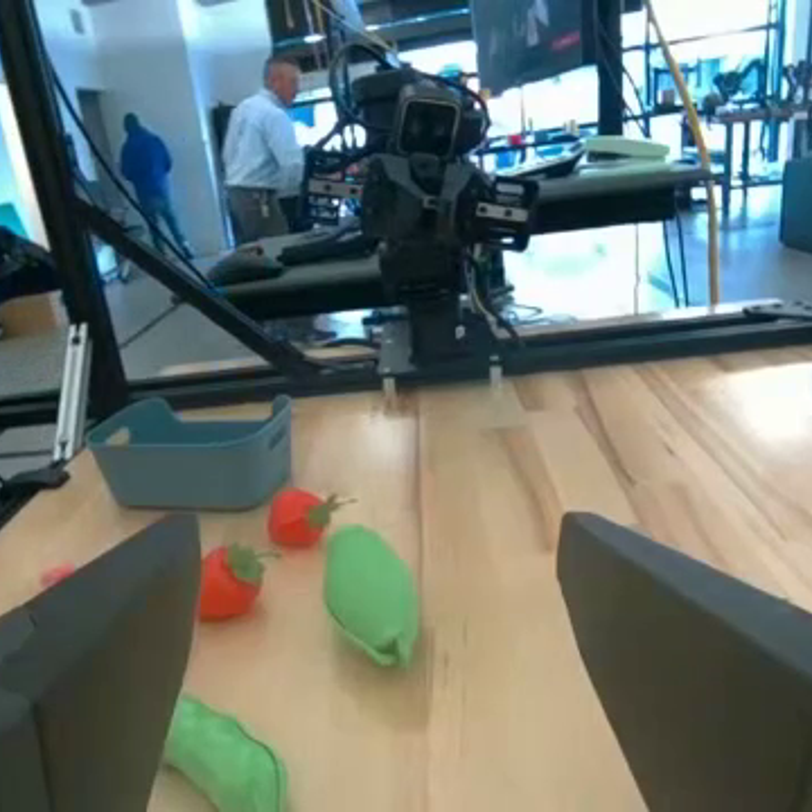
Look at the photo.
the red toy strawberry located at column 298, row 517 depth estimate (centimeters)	49.0
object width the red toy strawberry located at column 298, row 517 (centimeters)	4.0
